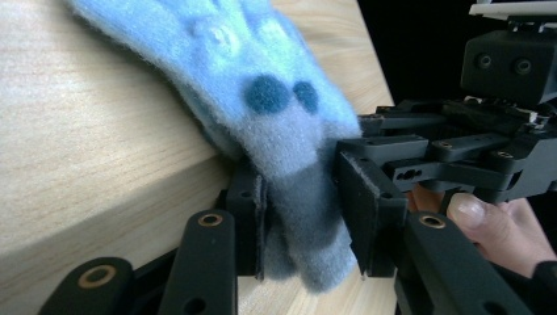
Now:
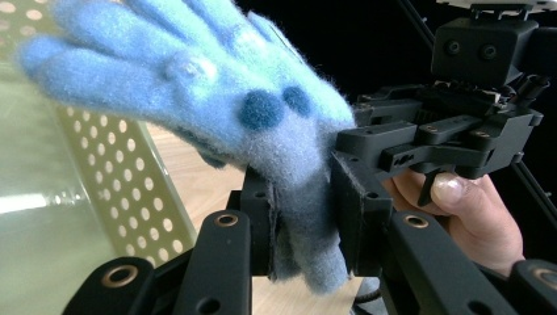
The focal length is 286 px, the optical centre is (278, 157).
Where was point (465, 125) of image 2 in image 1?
moved
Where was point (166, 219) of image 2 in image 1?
out of view
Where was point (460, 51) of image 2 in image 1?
moved
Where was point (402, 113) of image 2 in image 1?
moved
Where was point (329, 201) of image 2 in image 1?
moved
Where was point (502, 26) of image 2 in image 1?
moved
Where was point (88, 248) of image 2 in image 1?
out of view
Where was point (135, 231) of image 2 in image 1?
out of view
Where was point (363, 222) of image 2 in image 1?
on the gripper
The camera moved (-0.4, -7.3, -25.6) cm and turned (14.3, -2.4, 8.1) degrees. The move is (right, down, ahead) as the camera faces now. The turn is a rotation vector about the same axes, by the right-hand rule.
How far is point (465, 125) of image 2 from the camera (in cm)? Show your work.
Same point in image 1: it moved, so can't triangulate
Depth by eye ≈ 13.6 cm
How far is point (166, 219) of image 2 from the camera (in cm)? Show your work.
Same point in image 1: out of view, so can't triangulate
Depth by eye ≈ 18.4 cm
